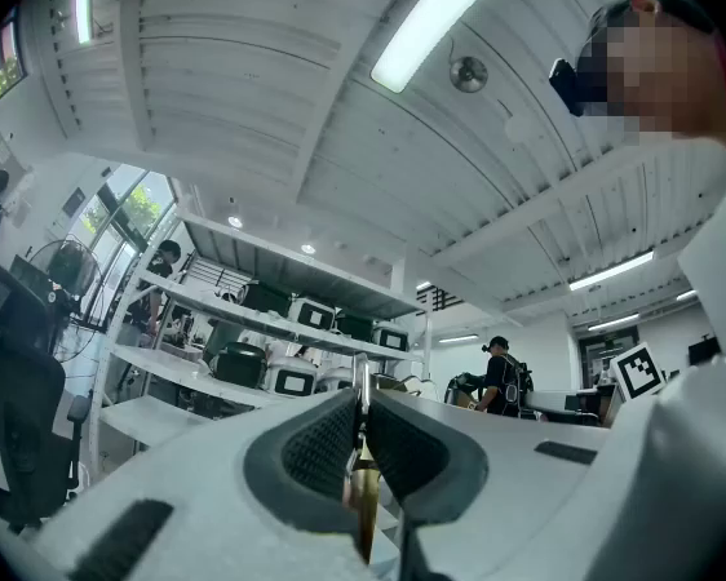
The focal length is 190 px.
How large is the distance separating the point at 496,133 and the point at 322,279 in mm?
1804

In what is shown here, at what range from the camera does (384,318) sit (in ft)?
6.684

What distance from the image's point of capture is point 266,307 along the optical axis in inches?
43.25

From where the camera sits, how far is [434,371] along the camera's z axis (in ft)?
17.009

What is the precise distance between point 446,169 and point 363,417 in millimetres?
1974

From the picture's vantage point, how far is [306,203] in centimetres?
196.2

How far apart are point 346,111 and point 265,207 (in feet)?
3.989

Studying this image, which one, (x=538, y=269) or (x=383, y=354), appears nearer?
(x=383, y=354)

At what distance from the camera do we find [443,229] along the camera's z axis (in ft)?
7.162

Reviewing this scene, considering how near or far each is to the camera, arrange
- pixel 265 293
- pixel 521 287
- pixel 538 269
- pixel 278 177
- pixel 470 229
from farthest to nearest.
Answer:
1. pixel 521 287
2. pixel 538 269
3. pixel 470 229
4. pixel 278 177
5. pixel 265 293

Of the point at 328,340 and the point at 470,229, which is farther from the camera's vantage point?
the point at 470,229

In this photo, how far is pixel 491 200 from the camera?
1681mm

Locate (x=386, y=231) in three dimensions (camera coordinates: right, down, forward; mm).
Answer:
(303, -744, 2396)

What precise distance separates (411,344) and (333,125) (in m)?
1.933

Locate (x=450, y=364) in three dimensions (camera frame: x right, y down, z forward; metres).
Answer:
(2.407, 2.040, 4.922)

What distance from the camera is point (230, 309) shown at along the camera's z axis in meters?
0.892

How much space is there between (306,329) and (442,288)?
7.355 feet

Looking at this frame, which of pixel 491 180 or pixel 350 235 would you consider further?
pixel 350 235

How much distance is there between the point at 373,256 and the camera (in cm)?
242.0

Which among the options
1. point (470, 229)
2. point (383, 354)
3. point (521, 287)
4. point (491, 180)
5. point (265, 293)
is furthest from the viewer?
point (521, 287)

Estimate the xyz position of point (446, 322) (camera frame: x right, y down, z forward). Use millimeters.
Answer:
(2082, 787, 4625)

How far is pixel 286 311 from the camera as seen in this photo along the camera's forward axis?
3.895ft

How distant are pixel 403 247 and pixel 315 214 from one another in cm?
118.4
